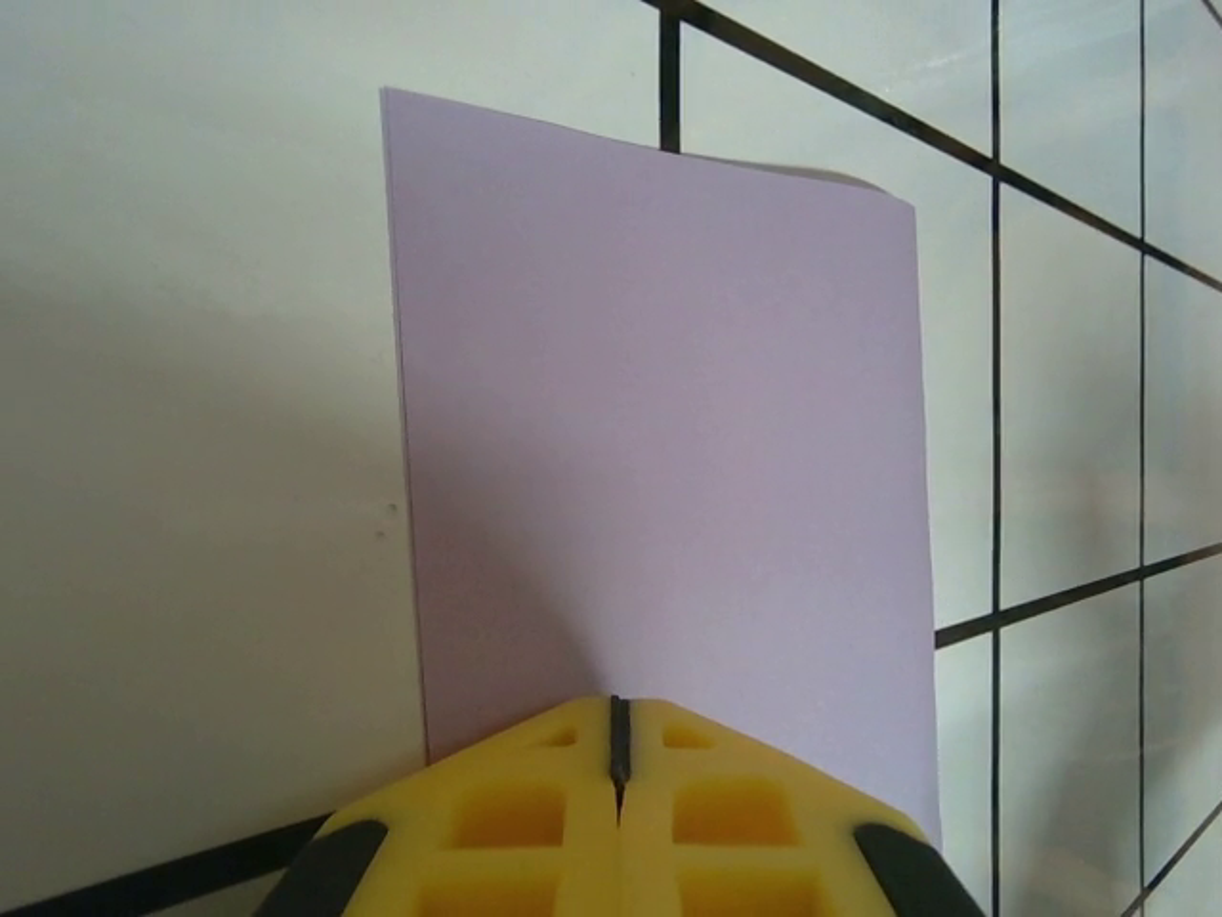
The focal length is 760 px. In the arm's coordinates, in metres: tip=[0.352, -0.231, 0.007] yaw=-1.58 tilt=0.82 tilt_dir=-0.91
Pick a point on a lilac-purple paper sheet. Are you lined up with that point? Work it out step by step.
Lilac-purple paper sheet: at (659, 348)
Where the gripper would land if it went straight down: (599, 730)
Error right in the picture: about 0.011 m
Error up in the picture: about 0.049 m
Picture right, in the arm's axes = (cos(yaw), sin(yaw)) = (cos(-1.58), sin(-1.58)) = (-0.009, -1.000)
Picture up, in the arm's axes = (-sin(yaw), cos(yaw)) = (1.000, -0.009)
Move = error right * picture right + error up * picture up = 0.011 * (-0.009, -1.000) + 0.049 * (1.000, -0.009) = (0.049, -0.011) m
New position = tip + move = (0.352, -0.231) + (0.049, -0.011) = (0.401, -0.242) m
Length of the move = sqrt(0.049^2 + (-0.011)^2) = 0.050 m
Lined up (within 0.02 m)? 0.050 >= 0.02, so no
